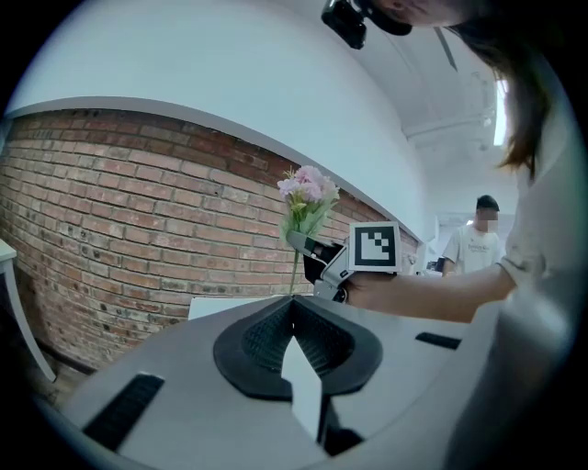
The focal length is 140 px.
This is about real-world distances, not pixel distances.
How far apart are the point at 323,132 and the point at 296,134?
183 millimetres

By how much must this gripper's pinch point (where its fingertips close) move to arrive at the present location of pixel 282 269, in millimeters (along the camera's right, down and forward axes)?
(-63, 135, 577)

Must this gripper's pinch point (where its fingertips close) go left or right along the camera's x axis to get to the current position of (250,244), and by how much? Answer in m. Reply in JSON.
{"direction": "left", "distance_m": 0.197}

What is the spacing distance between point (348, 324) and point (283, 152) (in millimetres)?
637

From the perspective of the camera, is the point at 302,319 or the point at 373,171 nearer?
the point at 302,319

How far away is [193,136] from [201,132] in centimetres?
3.7

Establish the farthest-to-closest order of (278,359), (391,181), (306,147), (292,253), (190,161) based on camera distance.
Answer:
(391,181) > (292,253) > (306,147) > (190,161) > (278,359)

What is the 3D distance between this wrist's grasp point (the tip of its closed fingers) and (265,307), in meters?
0.034

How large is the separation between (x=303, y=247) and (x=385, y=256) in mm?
120

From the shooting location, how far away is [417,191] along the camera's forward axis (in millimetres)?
1727

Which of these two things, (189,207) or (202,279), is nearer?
(189,207)

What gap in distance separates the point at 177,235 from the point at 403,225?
1.913 m

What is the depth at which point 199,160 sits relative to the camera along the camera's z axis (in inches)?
17.75

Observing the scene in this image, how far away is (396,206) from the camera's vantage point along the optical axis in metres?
1.133

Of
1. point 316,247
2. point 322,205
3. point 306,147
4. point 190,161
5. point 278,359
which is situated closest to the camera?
point 278,359

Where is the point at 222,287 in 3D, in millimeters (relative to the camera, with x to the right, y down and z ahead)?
(-304, 240, 538)

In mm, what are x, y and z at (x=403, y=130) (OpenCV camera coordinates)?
(1609, -1485, 1424)

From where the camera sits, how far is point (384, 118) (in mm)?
1047

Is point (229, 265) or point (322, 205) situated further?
point (229, 265)

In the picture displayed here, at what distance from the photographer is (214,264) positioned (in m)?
0.517

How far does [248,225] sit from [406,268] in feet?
7.886

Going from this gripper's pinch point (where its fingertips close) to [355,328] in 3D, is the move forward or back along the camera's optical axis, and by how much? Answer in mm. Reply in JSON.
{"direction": "back", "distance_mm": 49}

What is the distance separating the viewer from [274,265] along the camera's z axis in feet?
2.172

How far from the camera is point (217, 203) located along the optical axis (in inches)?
19.97

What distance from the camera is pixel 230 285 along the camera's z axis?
1.821 ft

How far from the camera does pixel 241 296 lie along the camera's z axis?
1.910 feet

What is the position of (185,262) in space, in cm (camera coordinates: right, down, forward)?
(-42.1, 11.6, 45.5)
